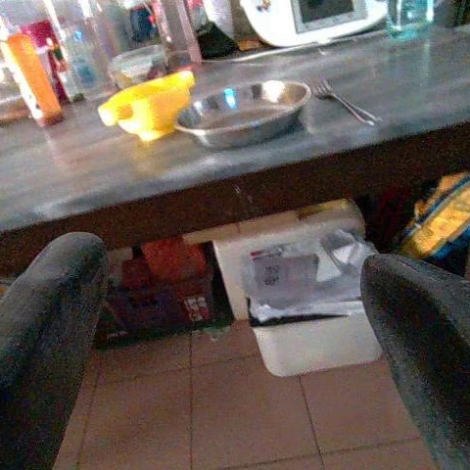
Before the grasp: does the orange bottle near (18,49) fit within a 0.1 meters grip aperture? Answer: Yes
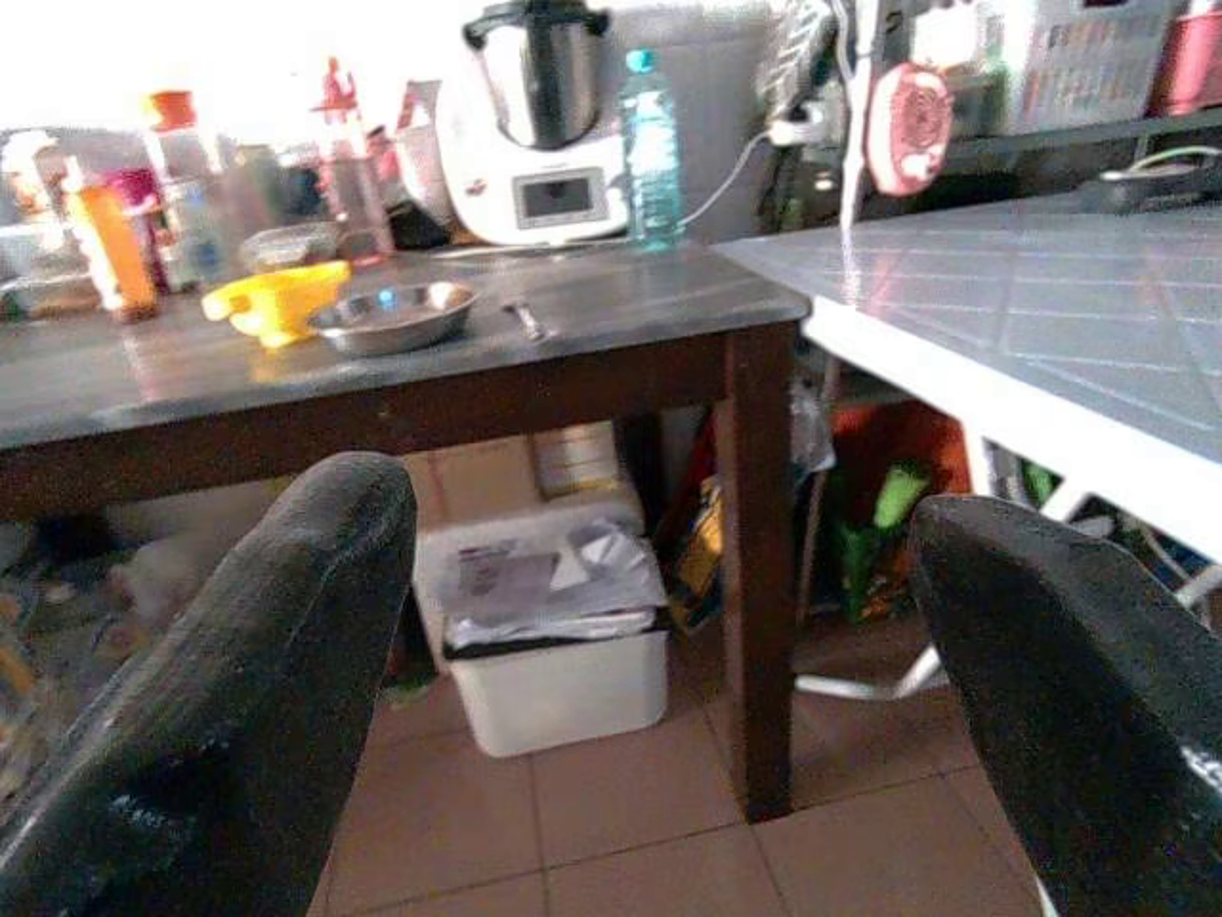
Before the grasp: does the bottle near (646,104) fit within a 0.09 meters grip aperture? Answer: Yes
